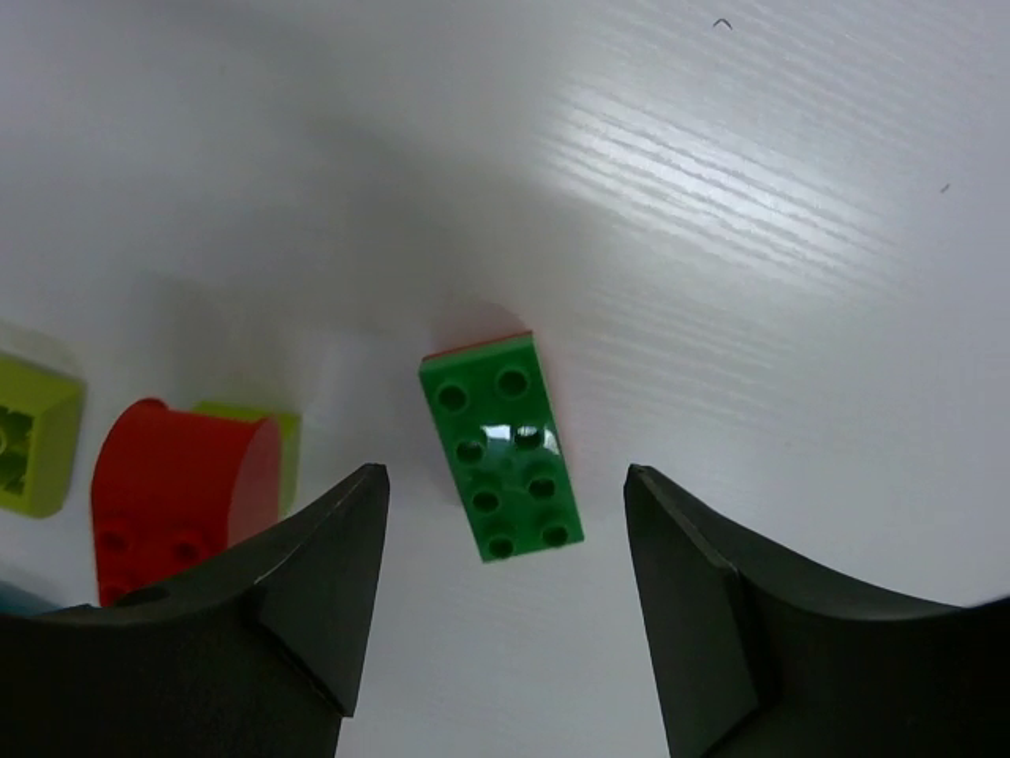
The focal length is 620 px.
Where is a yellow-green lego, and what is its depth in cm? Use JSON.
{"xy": [32, 435], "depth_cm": 17.2}
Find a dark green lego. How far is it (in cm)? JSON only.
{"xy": [499, 442], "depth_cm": 16.7}
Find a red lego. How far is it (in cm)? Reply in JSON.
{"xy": [182, 488], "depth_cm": 14.3}
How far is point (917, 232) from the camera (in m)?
0.18
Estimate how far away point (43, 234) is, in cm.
17.3
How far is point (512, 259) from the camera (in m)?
0.18
